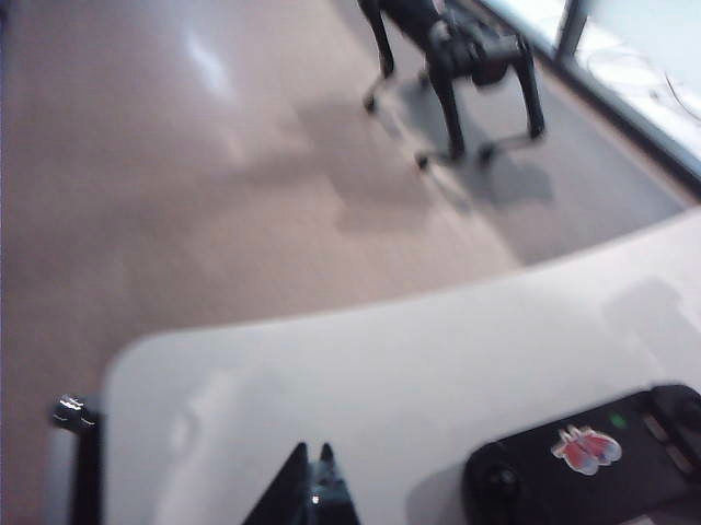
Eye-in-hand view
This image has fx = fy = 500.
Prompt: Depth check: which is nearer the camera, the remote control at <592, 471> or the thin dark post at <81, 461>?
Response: remote control

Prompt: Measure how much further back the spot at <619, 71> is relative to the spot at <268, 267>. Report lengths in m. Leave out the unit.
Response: 0.63

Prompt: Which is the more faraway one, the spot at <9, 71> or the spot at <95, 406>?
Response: spot at <9, 71>

